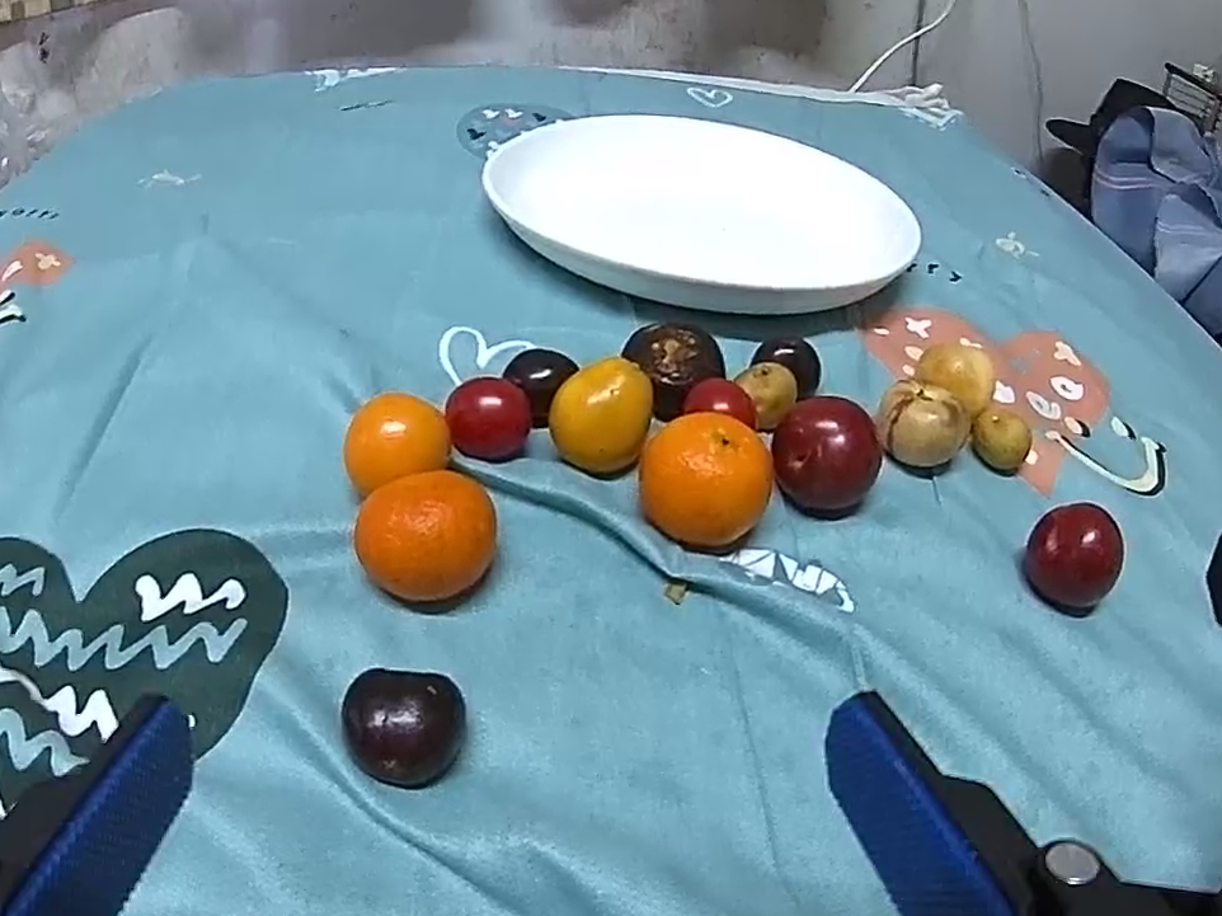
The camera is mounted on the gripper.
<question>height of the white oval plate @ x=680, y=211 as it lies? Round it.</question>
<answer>Roughly 1 inch</answer>
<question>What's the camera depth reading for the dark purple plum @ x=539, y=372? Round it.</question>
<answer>Roughly 12 inches</answer>
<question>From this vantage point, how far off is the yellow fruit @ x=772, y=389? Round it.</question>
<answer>Roughly 12 inches</answer>
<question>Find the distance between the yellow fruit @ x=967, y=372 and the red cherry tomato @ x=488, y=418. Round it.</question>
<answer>Roughly 8 inches</answer>
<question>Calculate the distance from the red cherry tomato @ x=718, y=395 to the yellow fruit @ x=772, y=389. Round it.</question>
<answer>Roughly 1 inch</answer>
